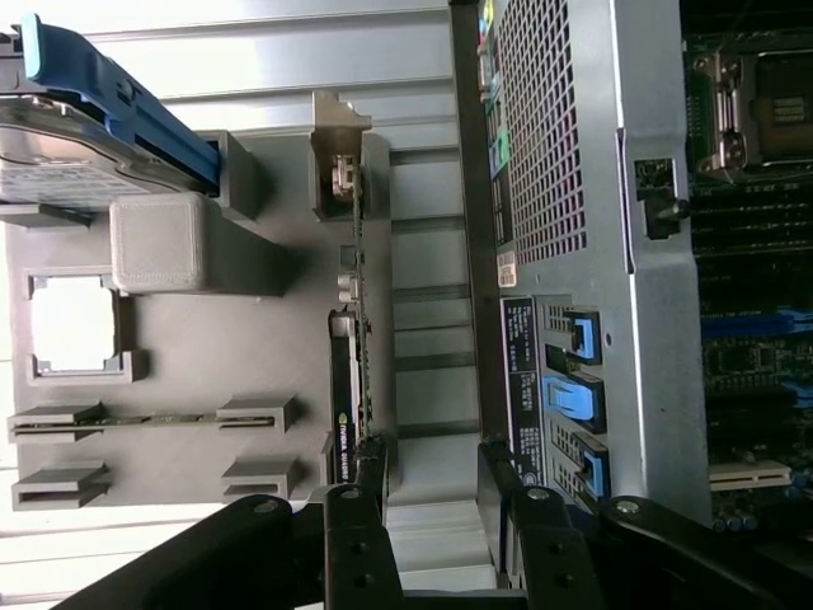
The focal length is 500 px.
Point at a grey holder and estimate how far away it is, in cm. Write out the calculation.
Pixel: (173, 242)
Edges: (199, 293), (201, 195)
Apparent span = √((201 − 199)² + (293 − 195)²) = 98 px
Real span ≈ 2.9 cm
Distance = focal length × real span ÷ apparent span = 500 × 2.9 ÷ 98 = 14.8 cm
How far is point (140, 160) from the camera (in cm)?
18.8
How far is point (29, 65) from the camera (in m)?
0.124
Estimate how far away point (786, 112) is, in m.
0.268
